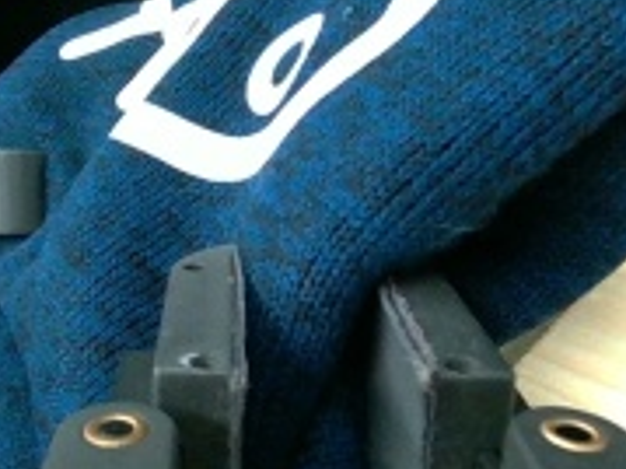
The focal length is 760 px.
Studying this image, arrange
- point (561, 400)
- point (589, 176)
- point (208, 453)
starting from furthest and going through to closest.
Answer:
1. point (561, 400)
2. point (589, 176)
3. point (208, 453)

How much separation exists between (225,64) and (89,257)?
4.4 centimetres

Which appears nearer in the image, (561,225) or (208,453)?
(208,453)

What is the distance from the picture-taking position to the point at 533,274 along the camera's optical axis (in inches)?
3.94

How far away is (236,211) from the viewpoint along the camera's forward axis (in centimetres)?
11.0

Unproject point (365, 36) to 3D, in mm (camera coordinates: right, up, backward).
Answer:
(7, 27, -107)

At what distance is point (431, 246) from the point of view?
0.090m

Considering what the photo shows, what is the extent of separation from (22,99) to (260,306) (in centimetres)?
16.2

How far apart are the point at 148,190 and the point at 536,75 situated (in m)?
0.065

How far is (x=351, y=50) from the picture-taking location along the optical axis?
10.7 centimetres

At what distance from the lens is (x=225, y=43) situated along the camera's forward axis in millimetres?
143

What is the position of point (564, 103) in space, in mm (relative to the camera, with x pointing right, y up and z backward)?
(27, 14, -85)

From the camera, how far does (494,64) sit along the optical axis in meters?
0.089

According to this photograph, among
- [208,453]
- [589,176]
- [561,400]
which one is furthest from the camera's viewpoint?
[561,400]

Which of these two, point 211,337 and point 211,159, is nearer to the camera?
point 211,337

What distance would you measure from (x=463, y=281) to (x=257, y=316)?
2.7 cm

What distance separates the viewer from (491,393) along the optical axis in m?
0.073

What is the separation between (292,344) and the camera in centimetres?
9.1

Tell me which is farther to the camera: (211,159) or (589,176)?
(211,159)

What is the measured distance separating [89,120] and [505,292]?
14.2cm

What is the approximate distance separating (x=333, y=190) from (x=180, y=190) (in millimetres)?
39

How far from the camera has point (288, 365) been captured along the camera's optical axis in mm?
91

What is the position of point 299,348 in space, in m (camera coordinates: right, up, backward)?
(-0.002, -0.014, -0.091)
